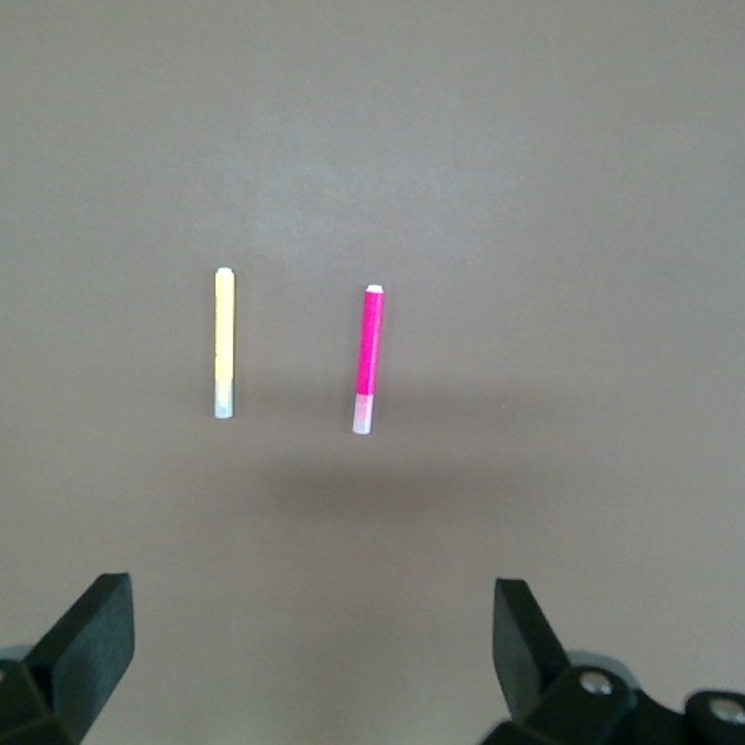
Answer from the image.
Along the hand's own axes, what displacement gets it to the magenta-pink pen seen at (374, 294)?
2.8 centimetres to the right, 8.0 centimetres up, 38.7 centimetres forward
